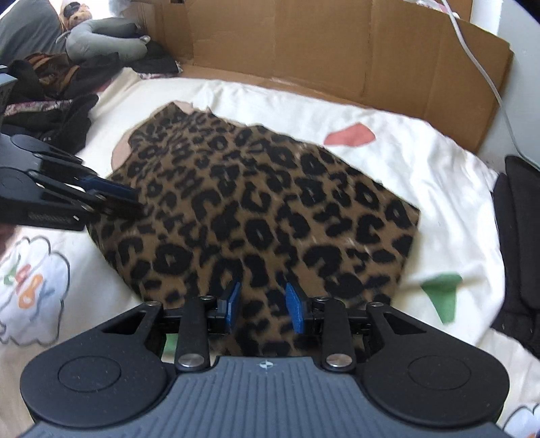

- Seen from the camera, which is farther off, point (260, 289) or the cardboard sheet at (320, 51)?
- Looking at point (260, 289) and the cardboard sheet at (320, 51), the one further back is the cardboard sheet at (320, 51).
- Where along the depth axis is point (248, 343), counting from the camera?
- In camera coordinates, point (248, 343) has a depth of 149mm.
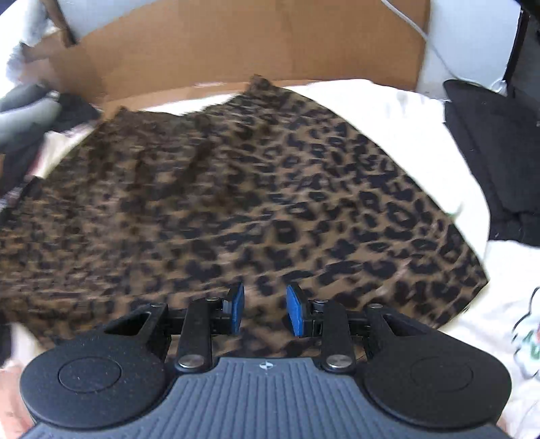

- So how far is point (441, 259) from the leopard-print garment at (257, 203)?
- The Euclidean distance from point (441, 259) to the leopard-print garment at (257, 203) measures 192mm.
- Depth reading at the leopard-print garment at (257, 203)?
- The leopard-print garment at (257, 203) sits 262mm from the camera.
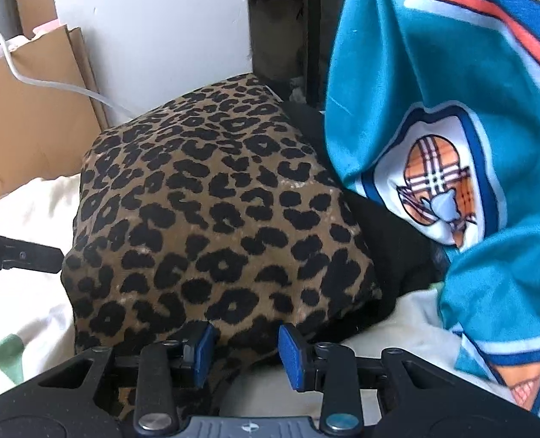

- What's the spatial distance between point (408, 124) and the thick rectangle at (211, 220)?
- The Euclidean distance from point (408, 124) to the thick rectangle at (211, 220) measures 167mm.
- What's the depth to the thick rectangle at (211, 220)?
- In this image, the depth of the thick rectangle at (211, 220) is roughly 194mm.
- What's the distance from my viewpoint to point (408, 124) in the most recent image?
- The distance between the lens and point (408, 124) in the most recent image is 226mm.
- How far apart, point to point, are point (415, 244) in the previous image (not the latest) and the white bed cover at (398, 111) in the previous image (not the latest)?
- The estimated distance from the white bed cover at (398, 111) in the previous image (not the latest) to point (415, 244) in the previous image (not the latest) is 229mm.
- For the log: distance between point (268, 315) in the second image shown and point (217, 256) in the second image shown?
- As the crow flies, point (268, 315) in the second image shown to point (217, 256) in the second image shown is 76mm.
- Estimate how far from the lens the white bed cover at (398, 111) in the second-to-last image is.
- The z-distance from the camera to the white bed cover at (398, 111) in the second-to-last image is 313mm.
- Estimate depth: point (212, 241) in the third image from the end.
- Point (212, 241) in the third image from the end appears at a camera distance of 183mm.
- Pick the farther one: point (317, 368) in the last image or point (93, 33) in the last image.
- For point (317, 368) in the last image versus point (93, 33) in the last image, the deeper object is point (93, 33) in the last image.
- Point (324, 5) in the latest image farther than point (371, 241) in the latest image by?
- Relative to the camera, point (324, 5) in the latest image is deeper than point (371, 241) in the latest image by 238mm.
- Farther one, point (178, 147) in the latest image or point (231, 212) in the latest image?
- Checking point (178, 147) in the latest image against point (231, 212) in the latest image, the farther from the camera turns out to be point (178, 147) in the latest image.
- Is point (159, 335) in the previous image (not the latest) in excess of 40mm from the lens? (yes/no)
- yes
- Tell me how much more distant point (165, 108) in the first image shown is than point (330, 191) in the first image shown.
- The depth gap between point (330, 191) in the first image shown and the farther point (165, 108) in the first image shown is 120mm.
